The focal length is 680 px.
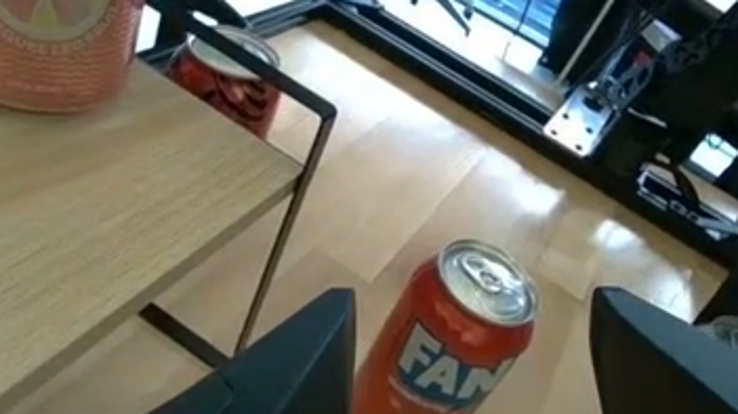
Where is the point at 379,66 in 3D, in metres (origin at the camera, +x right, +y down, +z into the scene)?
(0.012, -0.150, 0.726)

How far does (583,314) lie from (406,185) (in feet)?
0.582

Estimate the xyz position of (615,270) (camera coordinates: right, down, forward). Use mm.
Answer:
(219, 56, 593)

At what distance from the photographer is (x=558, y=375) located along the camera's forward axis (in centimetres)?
46.9

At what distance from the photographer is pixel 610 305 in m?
0.096

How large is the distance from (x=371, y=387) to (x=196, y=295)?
0.412 ft

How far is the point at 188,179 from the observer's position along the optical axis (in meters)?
0.263

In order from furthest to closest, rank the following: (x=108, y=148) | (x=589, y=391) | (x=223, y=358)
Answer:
1. (x=589, y=391)
2. (x=223, y=358)
3. (x=108, y=148)

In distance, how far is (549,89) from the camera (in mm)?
818

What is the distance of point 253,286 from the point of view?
434mm

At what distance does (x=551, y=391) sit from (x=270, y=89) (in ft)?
0.889

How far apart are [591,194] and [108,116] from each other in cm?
52.5

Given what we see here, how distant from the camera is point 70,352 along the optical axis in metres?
0.199

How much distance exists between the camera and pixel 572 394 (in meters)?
0.462

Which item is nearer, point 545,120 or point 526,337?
point 526,337

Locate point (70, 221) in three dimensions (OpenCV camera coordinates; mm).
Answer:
(-97, 5, 228)

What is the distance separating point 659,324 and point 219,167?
214mm

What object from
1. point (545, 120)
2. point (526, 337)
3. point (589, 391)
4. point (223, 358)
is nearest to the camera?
point (526, 337)

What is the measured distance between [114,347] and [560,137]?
0.505 m

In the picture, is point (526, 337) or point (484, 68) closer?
point (526, 337)

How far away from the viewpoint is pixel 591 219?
646 mm

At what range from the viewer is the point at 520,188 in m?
0.642
